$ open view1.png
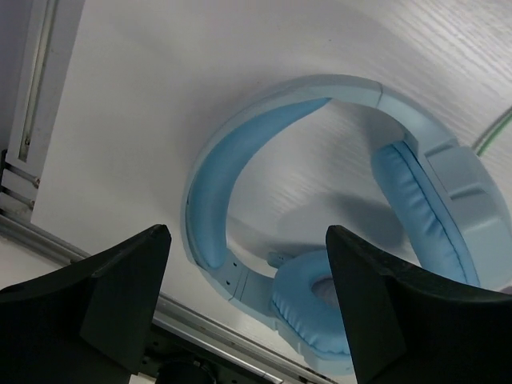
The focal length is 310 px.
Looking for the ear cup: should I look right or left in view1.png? Right.
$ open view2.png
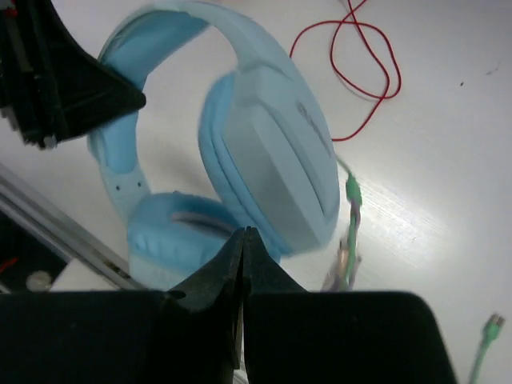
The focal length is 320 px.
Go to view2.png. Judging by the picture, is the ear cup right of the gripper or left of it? Left.
